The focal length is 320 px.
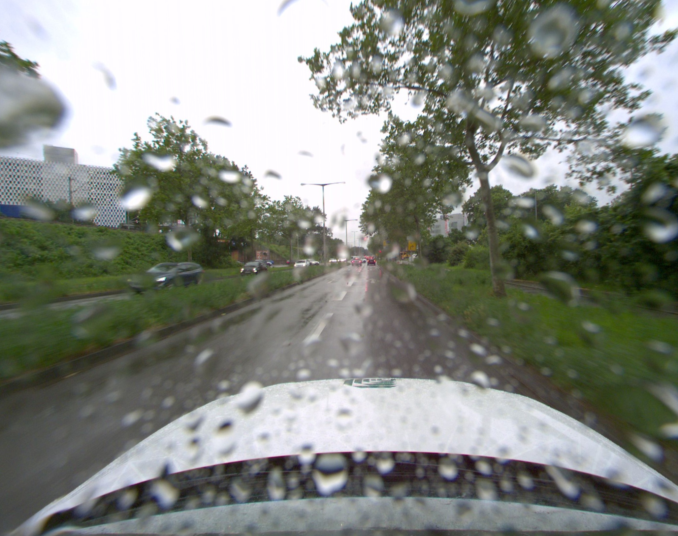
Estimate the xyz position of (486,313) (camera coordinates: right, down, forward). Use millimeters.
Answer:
(2839, 851, 5951)

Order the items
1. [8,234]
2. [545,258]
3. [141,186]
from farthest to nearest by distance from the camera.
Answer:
1. [8,234]
2. [141,186]
3. [545,258]

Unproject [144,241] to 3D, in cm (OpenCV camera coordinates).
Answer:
(-2596, -354, 4533)

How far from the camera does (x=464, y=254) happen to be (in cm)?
4088

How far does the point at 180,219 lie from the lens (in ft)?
83.2

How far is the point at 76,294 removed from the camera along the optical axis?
1460cm

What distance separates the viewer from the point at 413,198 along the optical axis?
21.7 meters

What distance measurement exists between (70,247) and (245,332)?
116ft

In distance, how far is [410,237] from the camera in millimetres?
22562

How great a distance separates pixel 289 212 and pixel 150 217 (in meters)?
34.3

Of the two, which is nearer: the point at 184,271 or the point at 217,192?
the point at 184,271

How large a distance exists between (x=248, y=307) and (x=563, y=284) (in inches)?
581

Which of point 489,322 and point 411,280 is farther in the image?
point 411,280

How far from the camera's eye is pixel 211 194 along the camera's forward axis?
23.6 meters

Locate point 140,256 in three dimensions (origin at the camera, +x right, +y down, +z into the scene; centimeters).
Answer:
(-2349, -143, 4026)

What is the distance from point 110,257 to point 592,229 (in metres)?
42.3

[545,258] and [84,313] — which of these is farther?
[545,258]

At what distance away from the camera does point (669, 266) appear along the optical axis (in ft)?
32.7

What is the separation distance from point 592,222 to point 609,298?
7071mm

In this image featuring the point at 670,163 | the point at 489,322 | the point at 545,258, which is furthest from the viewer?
the point at 545,258

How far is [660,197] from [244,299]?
1393 centimetres

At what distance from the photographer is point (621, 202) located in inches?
416

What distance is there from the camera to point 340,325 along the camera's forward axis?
733 cm
